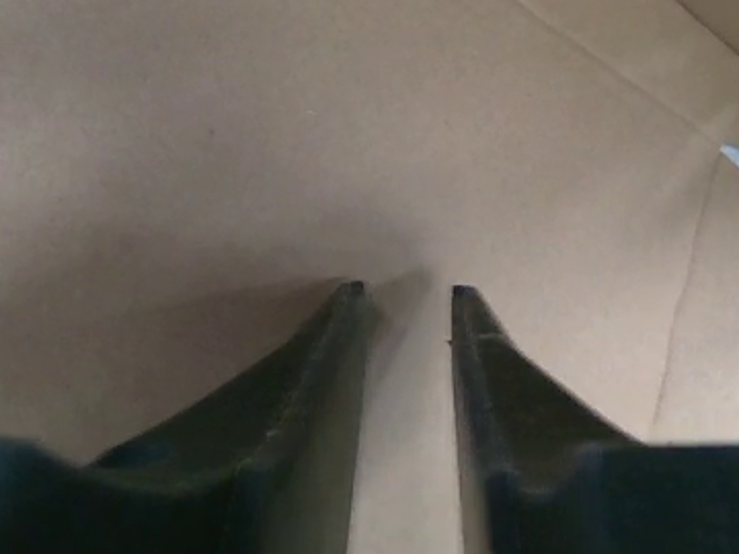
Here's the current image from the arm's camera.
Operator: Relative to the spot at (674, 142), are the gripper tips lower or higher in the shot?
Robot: Lower.
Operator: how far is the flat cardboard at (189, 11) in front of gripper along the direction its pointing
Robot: 29 mm.
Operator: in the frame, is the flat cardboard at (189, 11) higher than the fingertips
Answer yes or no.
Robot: Yes.
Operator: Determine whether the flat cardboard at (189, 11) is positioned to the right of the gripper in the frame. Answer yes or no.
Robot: No.
